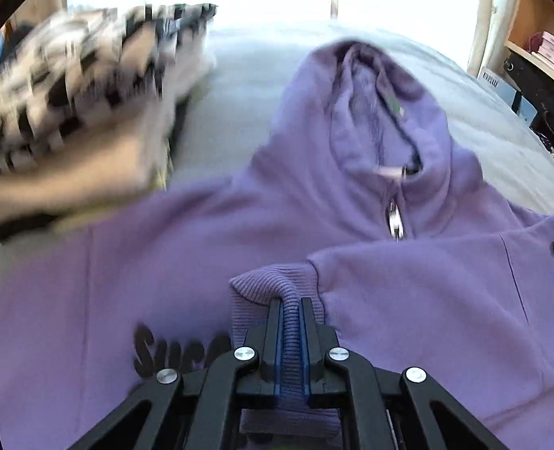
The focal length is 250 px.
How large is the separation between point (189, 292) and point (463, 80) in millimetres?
784

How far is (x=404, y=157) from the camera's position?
0.667 feet

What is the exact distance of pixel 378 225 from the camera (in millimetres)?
167

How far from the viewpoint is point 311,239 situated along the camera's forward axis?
0.155 meters

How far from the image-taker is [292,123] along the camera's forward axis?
18.8cm

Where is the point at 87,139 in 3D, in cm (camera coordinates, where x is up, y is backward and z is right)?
(6.9, -14.3, -14.6)

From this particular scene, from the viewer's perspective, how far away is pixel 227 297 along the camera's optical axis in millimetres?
133

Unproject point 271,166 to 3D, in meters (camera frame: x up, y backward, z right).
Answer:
(0.041, -0.171, -0.004)

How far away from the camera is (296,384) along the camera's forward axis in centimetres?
9.0

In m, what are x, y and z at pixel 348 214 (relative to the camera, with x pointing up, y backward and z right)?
(0.008, -0.167, 0.049)

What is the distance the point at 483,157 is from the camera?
25.3 centimetres

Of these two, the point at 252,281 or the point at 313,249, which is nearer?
the point at 252,281

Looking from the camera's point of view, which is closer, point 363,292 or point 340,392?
point 340,392

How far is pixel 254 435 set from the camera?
0.091 meters

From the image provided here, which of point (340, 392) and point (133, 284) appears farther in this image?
point (133, 284)

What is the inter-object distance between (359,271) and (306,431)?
0.093 metres

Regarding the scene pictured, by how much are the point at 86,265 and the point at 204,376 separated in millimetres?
127

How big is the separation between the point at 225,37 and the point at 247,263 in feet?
1.828

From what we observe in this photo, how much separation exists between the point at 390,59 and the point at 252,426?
43.5 cm

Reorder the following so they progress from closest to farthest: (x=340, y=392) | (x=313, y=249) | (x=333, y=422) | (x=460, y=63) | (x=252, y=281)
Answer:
1. (x=340, y=392)
2. (x=333, y=422)
3. (x=252, y=281)
4. (x=313, y=249)
5. (x=460, y=63)

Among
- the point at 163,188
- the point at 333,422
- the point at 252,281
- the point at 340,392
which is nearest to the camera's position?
the point at 340,392

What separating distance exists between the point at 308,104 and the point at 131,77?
0.489ft

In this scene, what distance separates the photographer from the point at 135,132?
0.508 feet
